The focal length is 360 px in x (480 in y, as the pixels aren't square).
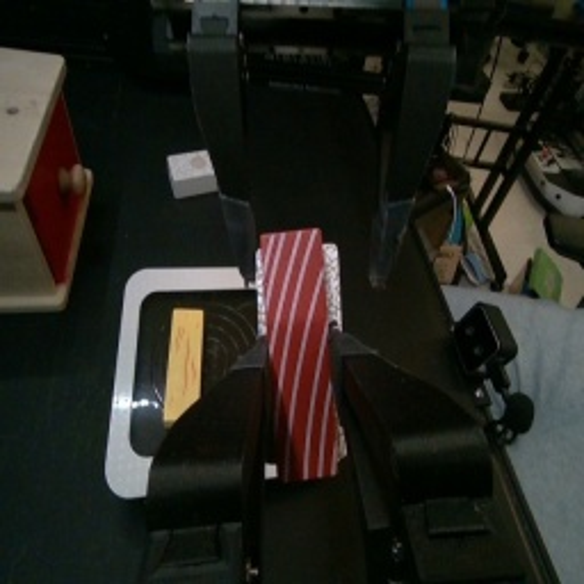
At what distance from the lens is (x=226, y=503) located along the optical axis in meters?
0.07

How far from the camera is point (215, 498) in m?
0.07

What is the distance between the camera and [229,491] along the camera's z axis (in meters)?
0.07

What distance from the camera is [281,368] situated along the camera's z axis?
4.95 inches

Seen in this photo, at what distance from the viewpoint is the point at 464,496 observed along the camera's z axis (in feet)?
0.23

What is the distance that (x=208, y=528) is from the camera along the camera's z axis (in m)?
0.07
